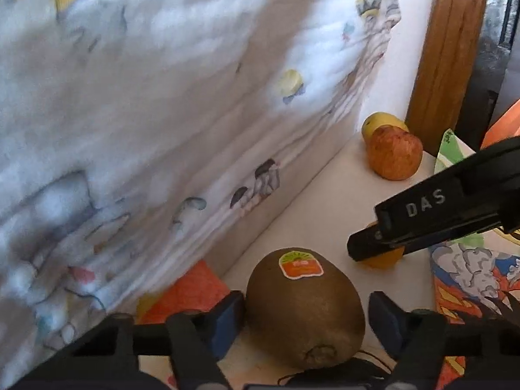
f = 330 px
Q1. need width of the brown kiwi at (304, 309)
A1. roughly 1.9 inches

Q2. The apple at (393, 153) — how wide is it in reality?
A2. roughly 2.4 inches

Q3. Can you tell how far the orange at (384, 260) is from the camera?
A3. roughly 8.2 inches

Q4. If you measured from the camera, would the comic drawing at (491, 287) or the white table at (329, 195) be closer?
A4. the comic drawing

